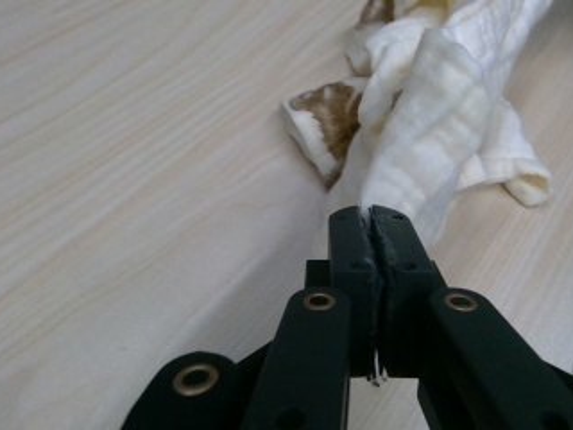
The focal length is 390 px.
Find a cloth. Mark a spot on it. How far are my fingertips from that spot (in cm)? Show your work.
Where the fingertips would meet: pixel (366, 237), depth ≈ 11.2 cm
Cloth: pixel (405, 131), depth ≈ 12.1 cm
Ahead = object depth - fingertip depth = 12.1 - 11.2 = 0.9 cm
Right of the fingertips ≈ 1.3 cm
Down from the fingertips ≈ -3.2 cm
Distance = sqrt(ahead^2 + right^2 + down^2) = sqrt(0.9^2 + 1.3^2 + (-3.2)^2) = 3.6 cm
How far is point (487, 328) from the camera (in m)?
0.064
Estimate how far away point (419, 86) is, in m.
0.122
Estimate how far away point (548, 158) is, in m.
0.198
